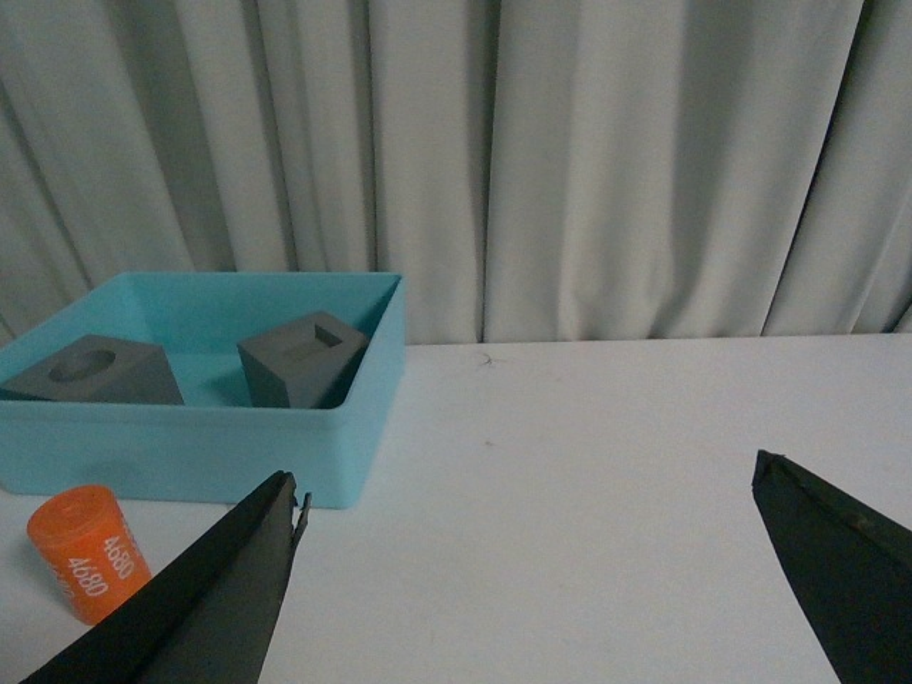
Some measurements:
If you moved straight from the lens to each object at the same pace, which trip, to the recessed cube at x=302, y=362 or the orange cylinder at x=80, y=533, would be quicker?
the orange cylinder
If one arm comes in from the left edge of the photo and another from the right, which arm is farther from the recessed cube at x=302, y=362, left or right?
right
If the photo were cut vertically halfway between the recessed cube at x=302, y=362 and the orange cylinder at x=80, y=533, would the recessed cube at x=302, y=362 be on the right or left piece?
right
